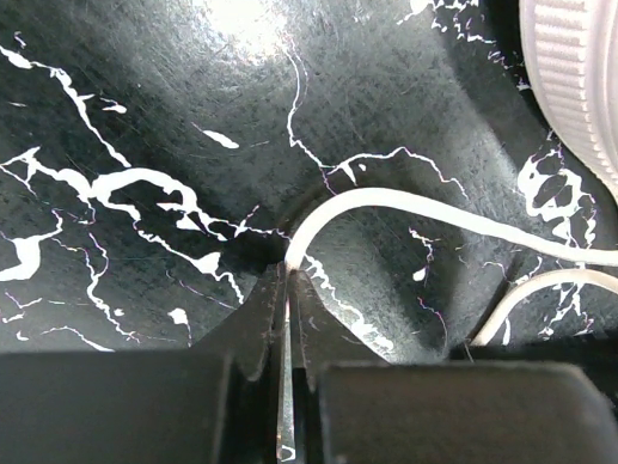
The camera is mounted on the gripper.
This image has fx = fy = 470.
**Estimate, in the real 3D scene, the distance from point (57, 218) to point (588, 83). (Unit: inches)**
I get 5.9 in.

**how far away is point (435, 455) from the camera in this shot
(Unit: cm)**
Somewhere near 3.1 cm.

